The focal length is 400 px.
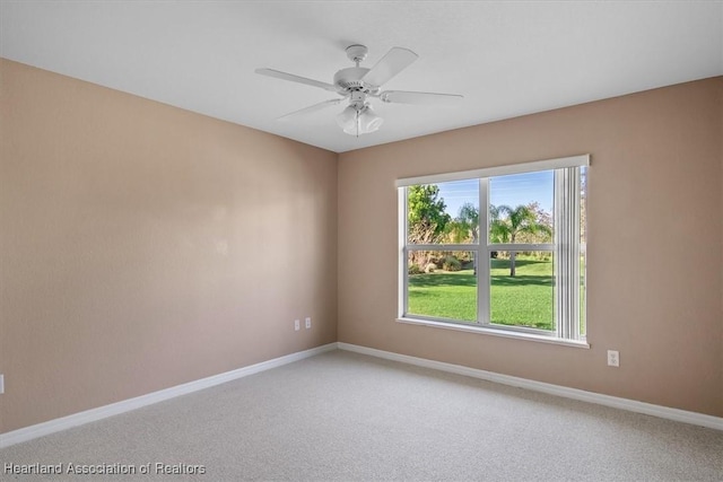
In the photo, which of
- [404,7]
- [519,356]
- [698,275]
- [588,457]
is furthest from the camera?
[519,356]

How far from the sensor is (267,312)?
4.14 meters

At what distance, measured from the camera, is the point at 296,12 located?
6.61ft

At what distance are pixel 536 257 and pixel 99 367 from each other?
12.1 ft

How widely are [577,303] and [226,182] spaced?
3326mm

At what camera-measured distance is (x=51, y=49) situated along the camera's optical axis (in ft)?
7.81

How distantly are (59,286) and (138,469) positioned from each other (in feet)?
4.43

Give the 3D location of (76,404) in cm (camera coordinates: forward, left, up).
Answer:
(279, 200, -115)

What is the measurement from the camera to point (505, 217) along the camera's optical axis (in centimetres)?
390

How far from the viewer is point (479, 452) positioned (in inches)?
95.4

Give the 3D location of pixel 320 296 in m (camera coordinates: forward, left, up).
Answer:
(4.77, 0.49, -0.66)

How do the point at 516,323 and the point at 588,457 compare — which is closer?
the point at 588,457

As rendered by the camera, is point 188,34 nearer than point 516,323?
Yes

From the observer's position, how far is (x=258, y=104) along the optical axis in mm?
3314

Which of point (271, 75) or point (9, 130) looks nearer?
point (271, 75)

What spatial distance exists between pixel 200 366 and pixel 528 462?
107 inches

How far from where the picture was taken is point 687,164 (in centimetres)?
286

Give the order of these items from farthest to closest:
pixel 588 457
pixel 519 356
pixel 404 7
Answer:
pixel 519 356 > pixel 588 457 > pixel 404 7

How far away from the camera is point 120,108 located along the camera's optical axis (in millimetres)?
3043

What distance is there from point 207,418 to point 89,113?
237cm

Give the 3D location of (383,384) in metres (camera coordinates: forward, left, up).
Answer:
(3.61, -0.20, -1.30)

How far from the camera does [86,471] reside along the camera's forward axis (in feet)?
7.30

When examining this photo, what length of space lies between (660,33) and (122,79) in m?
3.39
